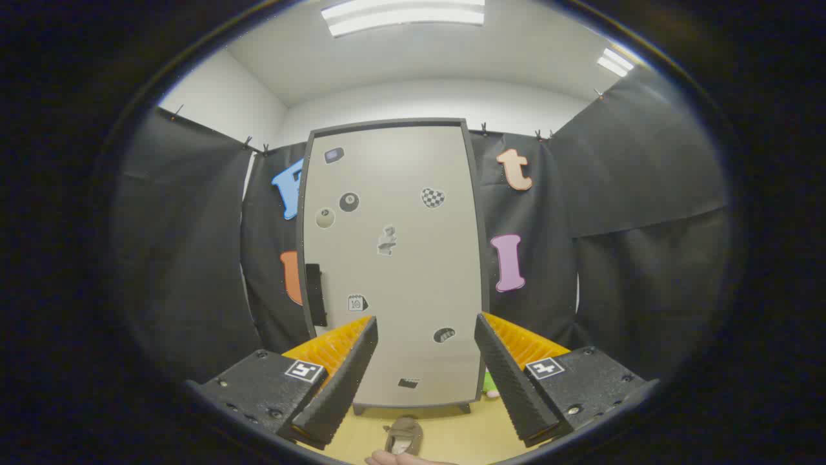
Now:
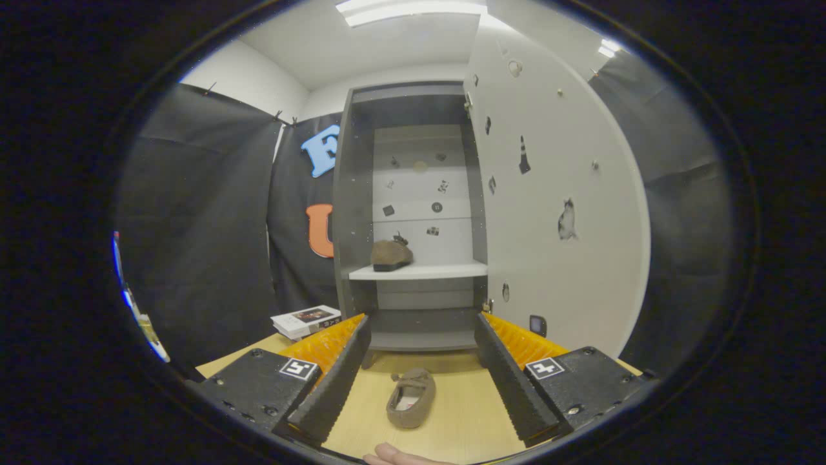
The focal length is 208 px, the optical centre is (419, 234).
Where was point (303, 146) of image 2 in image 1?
[274, 181]
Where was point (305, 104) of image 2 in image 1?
[281, 125]
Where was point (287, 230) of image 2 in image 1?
[263, 275]
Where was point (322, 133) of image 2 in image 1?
[294, 167]
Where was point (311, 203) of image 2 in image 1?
[284, 249]
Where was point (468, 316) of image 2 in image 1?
hidden
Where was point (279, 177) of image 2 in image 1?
[251, 216]
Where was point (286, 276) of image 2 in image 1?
[267, 321]
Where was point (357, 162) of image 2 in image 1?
hidden
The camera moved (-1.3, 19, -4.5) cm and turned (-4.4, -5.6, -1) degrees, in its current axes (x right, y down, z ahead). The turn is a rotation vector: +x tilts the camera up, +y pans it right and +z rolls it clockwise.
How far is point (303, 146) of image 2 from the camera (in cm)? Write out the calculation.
Match in image 1: (274, 181)
Lens distortion: too large to triangulate
Depth ≈ 103.2 cm
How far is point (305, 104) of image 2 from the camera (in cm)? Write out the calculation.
Match in image 1: (281, 125)
Lens distortion: too large to triangulate
Depth ≈ 131.5 cm
